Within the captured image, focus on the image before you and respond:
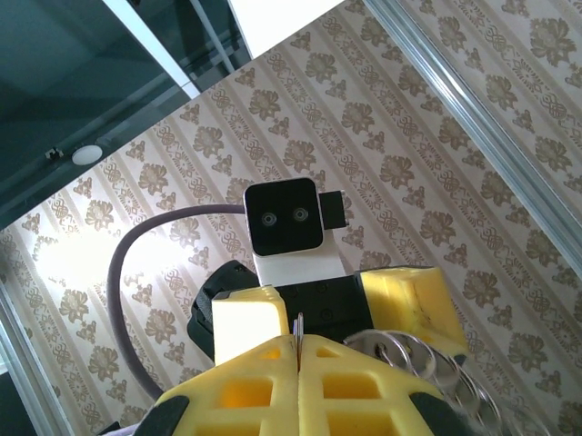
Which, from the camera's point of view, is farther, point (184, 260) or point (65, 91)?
point (65, 91)

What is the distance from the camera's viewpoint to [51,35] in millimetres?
2551

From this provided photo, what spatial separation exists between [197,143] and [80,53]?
2790 millimetres

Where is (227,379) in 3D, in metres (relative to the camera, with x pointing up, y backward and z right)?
(-0.032, -0.070, -0.013)

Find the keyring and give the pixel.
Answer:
(420, 356)

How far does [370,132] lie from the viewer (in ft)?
2.357

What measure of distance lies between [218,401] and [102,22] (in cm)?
335.1

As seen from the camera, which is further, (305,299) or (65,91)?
(65,91)

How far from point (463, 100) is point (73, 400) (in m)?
0.979

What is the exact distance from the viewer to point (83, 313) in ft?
2.405

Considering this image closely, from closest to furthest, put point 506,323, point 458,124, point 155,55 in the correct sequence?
point 506,323 → point 458,124 → point 155,55

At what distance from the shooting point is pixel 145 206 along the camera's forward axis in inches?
29.33

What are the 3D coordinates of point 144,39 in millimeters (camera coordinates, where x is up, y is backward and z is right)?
(969, -1910, -812)

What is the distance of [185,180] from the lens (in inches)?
29.26

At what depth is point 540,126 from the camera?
57.1cm

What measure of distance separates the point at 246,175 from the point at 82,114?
2917mm

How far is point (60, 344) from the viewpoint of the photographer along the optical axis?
0.731 meters

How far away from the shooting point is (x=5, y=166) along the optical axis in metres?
2.978
